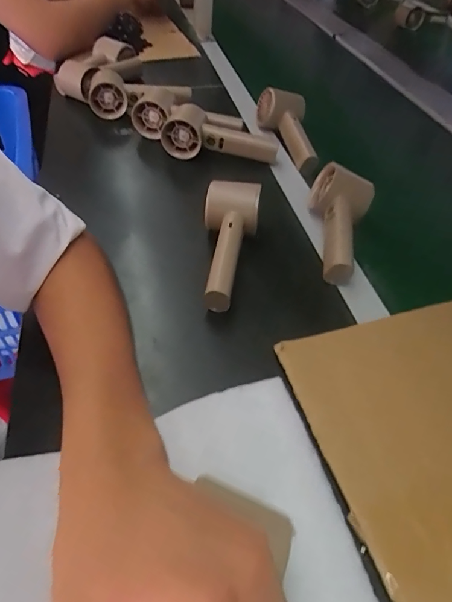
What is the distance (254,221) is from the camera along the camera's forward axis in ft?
1.437

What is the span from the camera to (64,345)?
27.8 centimetres

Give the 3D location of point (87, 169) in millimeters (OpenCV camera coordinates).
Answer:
(-242, -231, 719)

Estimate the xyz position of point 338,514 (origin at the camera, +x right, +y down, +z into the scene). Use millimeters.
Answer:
(73, 139, 283)

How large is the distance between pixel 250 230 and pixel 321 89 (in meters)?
0.903

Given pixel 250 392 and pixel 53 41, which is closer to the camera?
pixel 250 392

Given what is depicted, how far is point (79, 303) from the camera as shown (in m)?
0.285

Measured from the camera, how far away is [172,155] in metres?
0.589

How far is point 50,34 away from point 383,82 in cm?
67.0

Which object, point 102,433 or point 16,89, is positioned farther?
point 16,89

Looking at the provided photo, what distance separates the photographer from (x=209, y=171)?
23.00 inches

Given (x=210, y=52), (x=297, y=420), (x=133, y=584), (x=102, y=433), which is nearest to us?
(x=133, y=584)

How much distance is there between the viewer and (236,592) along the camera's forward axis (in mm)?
147

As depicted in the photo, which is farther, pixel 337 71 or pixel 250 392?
pixel 337 71

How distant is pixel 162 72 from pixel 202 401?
82.5 centimetres

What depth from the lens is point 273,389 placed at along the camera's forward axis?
0.335 metres

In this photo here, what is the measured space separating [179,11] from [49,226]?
1021 mm

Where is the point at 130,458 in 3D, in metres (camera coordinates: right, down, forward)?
(-0.045, 0.074, 0.200)

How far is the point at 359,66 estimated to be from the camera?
0.930m

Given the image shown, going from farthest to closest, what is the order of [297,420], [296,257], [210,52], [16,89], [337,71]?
[337,71] → [210,52] → [16,89] → [296,257] → [297,420]

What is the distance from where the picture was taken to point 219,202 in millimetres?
444

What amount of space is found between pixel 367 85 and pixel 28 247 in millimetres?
913

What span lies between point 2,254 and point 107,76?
500 millimetres
